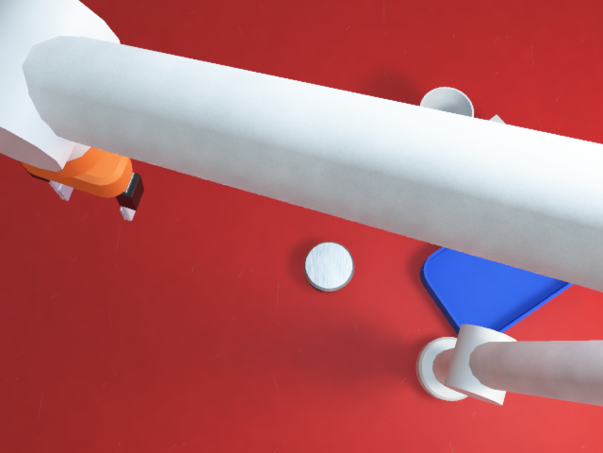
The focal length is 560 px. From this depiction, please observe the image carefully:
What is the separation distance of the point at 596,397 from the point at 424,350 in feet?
1.381

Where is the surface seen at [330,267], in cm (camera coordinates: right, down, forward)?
(4.7, 6.7, 92.6)

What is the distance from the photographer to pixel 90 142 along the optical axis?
0.297 metres

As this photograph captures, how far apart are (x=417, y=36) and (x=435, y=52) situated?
4.8cm

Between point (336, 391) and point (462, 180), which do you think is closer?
point (462, 180)

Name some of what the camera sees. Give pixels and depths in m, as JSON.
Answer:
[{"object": "can", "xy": [328, 267], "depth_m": 0.926}]

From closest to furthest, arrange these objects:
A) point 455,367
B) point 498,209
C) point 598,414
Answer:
point 498,209 < point 455,367 < point 598,414

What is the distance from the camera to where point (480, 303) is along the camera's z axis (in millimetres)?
937

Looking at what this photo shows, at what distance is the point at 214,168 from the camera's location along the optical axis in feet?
0.868

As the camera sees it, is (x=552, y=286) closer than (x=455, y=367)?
No

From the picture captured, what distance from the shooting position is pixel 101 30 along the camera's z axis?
0.317 meters

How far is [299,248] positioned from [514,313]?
0.376 m

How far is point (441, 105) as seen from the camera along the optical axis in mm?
967

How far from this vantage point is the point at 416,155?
224mm

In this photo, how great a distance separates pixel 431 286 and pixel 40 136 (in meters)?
0.723

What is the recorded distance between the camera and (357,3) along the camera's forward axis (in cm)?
110.4

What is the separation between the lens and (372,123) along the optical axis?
23.3cm

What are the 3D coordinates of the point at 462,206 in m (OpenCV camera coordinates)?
(0.063, -0.008, 0.219)
